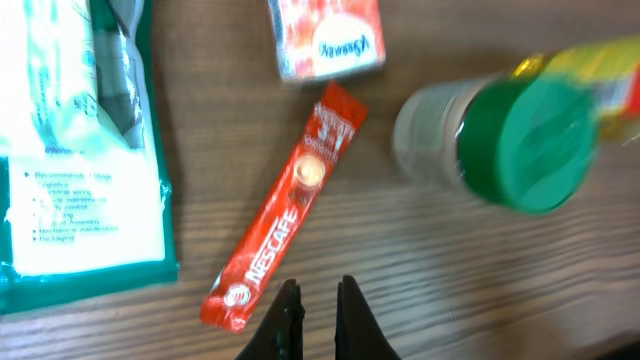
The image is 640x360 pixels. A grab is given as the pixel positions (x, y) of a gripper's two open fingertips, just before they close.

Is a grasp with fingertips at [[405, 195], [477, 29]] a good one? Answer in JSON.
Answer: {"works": false, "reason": "slips"}

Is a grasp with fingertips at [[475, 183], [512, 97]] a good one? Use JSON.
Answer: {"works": false, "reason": "too_narrow"}

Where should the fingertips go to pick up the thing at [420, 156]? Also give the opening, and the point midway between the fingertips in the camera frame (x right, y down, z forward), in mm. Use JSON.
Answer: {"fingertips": [[480, 220], [508, 57]], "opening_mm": 87, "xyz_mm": [93, -21, 173]}

